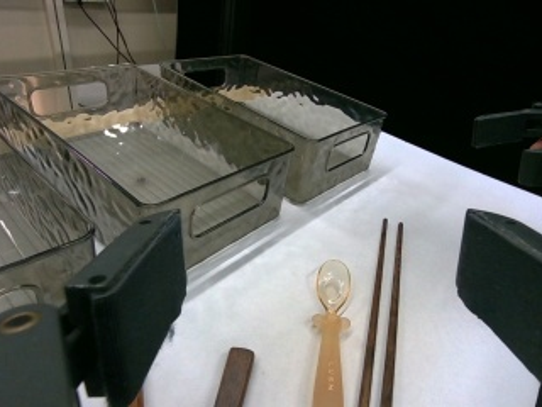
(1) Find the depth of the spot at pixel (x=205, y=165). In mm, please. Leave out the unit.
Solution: 428
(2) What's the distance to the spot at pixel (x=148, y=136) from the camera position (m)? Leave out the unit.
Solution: 0.466
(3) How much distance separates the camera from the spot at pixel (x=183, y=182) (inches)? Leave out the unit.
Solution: 15.5
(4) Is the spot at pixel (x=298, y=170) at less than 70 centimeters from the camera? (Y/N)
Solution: Y
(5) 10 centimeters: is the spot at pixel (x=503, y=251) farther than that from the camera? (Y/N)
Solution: N
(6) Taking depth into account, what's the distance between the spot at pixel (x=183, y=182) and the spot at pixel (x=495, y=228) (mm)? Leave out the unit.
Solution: 345
